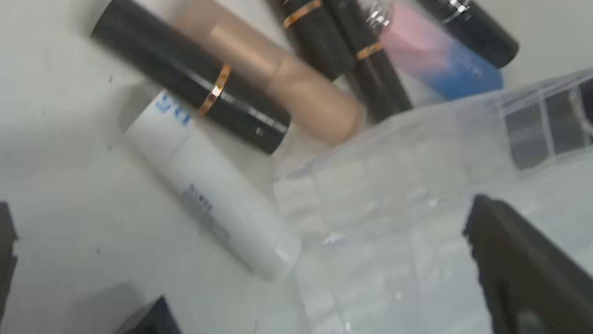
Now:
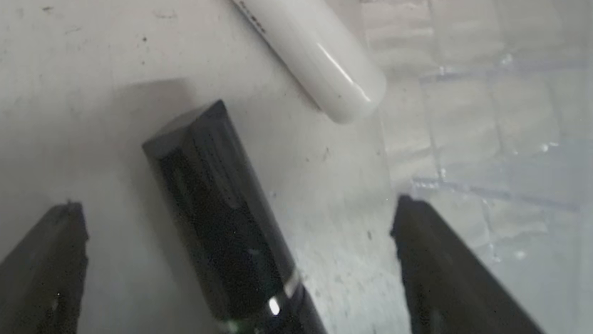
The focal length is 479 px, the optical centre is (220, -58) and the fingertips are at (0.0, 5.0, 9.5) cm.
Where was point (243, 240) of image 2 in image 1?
out of view
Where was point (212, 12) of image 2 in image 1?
[159, 209]
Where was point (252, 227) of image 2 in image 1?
out of view
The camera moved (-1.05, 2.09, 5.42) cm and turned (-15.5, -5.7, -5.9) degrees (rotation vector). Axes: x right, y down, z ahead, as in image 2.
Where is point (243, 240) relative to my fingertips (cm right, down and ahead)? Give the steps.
Match in image 1: out of view, so can't triangulate
Estimated depth ≈ 10.5 cm
Right of the camera ≈ 0.5 cm
Down from the camera ≈ 6.1 cm
Offset = (right, down, depth) - fingertips = (0.5, 6.1, 10.5) - (0.0, 5.0, 9.5) = (0.5, 1.1, 1.0) cm
Between the fingers? maybe
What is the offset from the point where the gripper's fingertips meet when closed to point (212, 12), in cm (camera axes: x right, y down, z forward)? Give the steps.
Match in image 1: (159, 209)
Lens distortion: small, but non-square pixels can throw off triangulation
Estimated depth ≈ 13.3 cm
Right of the camera = (x - centre x) * depth / focal length = (212 - 220) * 13.3 / 479 = -0.2 cm
Down from the camera = (y - centre y) * depth / focal length = (12 - (-58)) * 13.3 / 479 = 1.9 cm
Offset = (right, down, depth) - fingertips = (-0.2, 1.9, 13.3) - (0.0, 5.0, 9.5) = (-0.2, -3.1, 3.8) cm
Between the fingers? no
